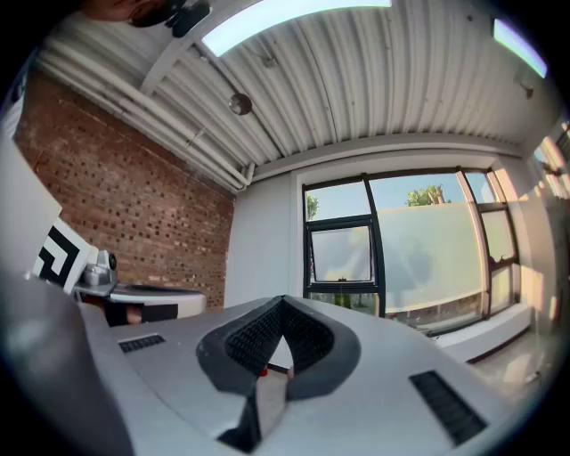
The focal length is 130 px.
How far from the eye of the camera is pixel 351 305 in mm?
1408

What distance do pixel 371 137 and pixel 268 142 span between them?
137.5cm

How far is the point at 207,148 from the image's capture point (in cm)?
124.7

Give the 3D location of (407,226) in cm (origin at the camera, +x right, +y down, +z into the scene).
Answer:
(153.4, -4.1, 132.9)

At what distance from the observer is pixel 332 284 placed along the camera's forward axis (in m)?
1.530

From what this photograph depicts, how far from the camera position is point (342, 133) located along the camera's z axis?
1.417 meters

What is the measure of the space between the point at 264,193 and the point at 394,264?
6.567ft

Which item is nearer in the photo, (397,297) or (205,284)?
(397,297)

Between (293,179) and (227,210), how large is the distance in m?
1.140

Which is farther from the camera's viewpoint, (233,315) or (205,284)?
(205,284)

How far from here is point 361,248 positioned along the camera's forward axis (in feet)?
5.469

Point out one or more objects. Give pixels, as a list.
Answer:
- window [342,254]

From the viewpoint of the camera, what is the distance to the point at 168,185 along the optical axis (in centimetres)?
122.6

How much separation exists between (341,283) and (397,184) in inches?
61.10

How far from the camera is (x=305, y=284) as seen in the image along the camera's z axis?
1619 mm

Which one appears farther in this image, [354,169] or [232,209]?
[232,209]

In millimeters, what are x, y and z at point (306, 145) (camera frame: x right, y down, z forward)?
(316, -1171, 1676)

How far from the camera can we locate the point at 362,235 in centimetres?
164.3
